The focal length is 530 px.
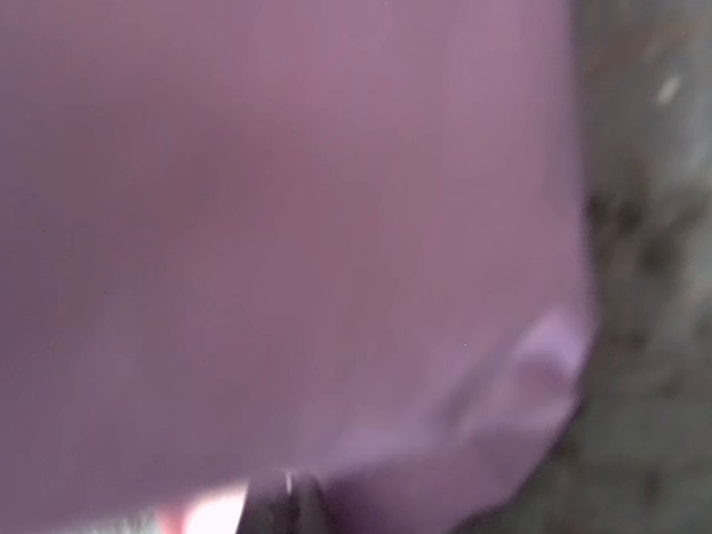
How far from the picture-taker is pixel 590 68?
6.7 centimetres

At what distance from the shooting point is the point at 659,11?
2.46 inches

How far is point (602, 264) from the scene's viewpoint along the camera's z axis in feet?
0.223

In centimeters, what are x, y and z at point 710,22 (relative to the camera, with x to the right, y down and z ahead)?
(3.7, -2.5, 6.0)

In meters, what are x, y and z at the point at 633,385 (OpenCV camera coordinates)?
(0.031, 0.012, 0.067)

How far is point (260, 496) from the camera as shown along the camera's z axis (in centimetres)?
8.7

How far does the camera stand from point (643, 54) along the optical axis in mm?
64

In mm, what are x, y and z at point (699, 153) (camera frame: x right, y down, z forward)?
(36, -12, 61)

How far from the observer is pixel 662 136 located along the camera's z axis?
0.063 metres

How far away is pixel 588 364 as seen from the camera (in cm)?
7.0

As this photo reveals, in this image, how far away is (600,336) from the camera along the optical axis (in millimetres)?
69

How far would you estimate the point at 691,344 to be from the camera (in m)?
0.063
